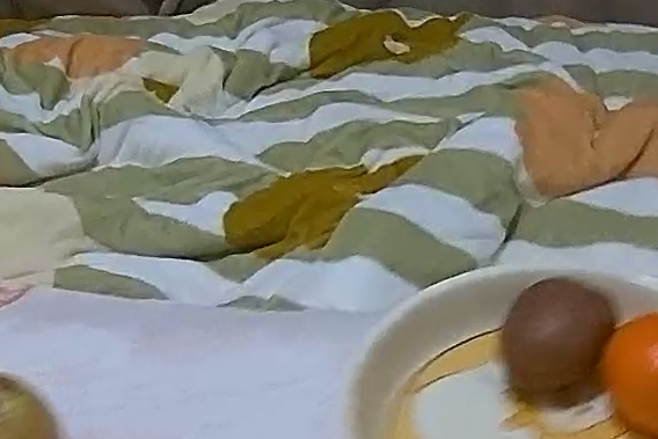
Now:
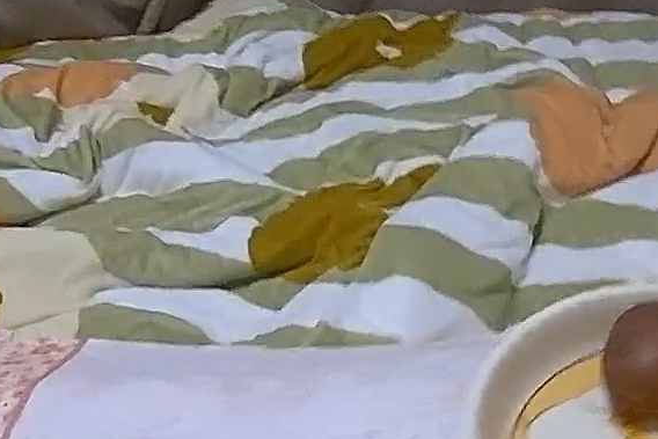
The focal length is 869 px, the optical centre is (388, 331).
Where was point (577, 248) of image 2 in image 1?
[550, 246]
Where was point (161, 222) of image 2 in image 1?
[147, 193]
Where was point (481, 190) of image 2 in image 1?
[458, 182]
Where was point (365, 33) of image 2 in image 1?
[375, 27]
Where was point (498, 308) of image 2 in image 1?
hidden
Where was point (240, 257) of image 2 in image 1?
[215, 230]
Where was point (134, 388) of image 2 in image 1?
[60, 329]
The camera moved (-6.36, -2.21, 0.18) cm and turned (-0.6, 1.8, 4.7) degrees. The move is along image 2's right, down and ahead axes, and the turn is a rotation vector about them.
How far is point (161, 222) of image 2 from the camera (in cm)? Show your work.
Same point in image 1: (147, 193)
Lens distortion: too large to triangulate
Estimated depth ~ 93.6 cm
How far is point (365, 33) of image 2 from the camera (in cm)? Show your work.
Same point in image 1: (375, 27)
Lens distortion: too large to triangulate
Estimated depth ~ 122.8 cm
